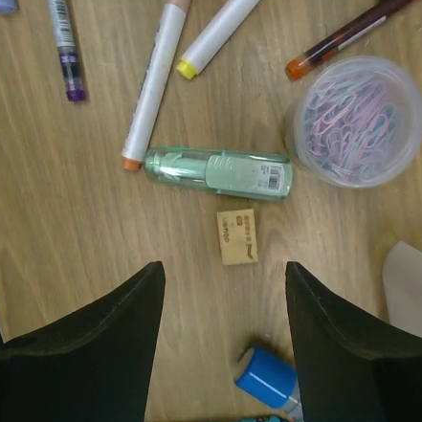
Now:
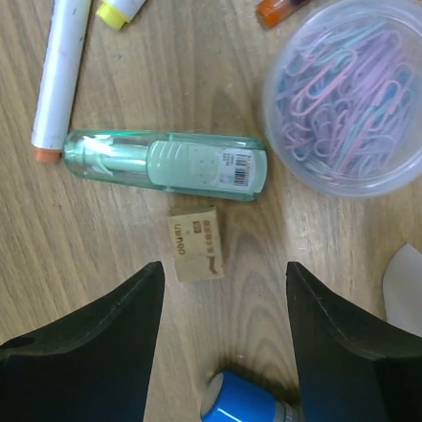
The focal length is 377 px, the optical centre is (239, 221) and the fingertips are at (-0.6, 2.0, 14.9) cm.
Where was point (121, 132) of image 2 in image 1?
[187, 149]
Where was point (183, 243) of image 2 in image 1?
[228, 233]
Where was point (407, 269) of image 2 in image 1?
[403, 260]
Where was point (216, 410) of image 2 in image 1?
[247, 375]
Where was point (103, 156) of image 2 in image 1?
[174, 166]
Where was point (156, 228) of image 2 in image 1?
[206, 222]
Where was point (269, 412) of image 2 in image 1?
[290, 381]
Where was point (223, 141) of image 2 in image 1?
[260, 156]
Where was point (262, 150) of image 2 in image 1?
[289, 164]
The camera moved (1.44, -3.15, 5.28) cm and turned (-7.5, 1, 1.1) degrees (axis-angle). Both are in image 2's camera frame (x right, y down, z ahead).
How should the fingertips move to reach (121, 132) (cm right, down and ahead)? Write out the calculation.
Same point in image 1: (187, 149)
Lens distortion: small
Corrected for the turn = (187, 149) rotated by (7.5, -1, -1.1) degrees = (176, 97)
Shift in x = 176 − 121 = 55 px
Pixels from centre = 176 − 239 = -63 px
Depth = (focal length × move right − pixels from centre × move ahead) ÷ shift = (377 × 1.44 − (-63) × 5.28) ÷ 55 = (542.88 − (-332.64)) ÷ 55 = 875.52 ÷ 55 = 15.9 cm
Right of the camera = (x − centre x) × depth ÷ focal length = (121 − 239) × 15.9 ÷ 377 = -5.0 cm
Down from the camera = (y − centre y) × depth ÷ focal length = (132 − 221) × 15.9 ÷ 377 = -3.8 cm
From the fingertips = (right, down, depth) − fingertips = (-5.0, -3.8, 15.9) − (-0.6, 2.0, 14.9) = (-4.4, -5.8, 1.0) cm
Between the fingers? no
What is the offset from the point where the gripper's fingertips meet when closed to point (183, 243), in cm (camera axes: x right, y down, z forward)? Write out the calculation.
Same point in image 1: (228, 233)
Lens distortion: small
Corrected for the turn = (228, 233) rotated by (7.5, -1, -1.1) degrees = (221, 184)
Shift in y = 184 − 243 = -59 px
Pixels from centre = 184 − 221 = -37 px
Depth = (focal length × move down − pixels from centre × move ahead) ÷ shift = (377 × (-3.15) − (-37) × 5.28) ÷ (-59) = (-1187.55 − (-195.36)) ÷ (-59) = -992.19 ÷ (-59) = 16.8 cm
Right of the camera = (x − centre x) × depth ÷ focal length = (183 − 239) × 16.8 ÷ 377 = -2.5 cm
Down from the camera = (y − centre y) × depth ÷ focal length = (243 − 221) × 16.8 ÷ 377 = 1.0 cm
From the fingertips = (right, down, depth) − fingertips = (-2.5, 1.0, 16.8) − (-0.6, 2.0, 14.9) = (-1.9, -1.0, 1.9) cm
Between the fingers? no
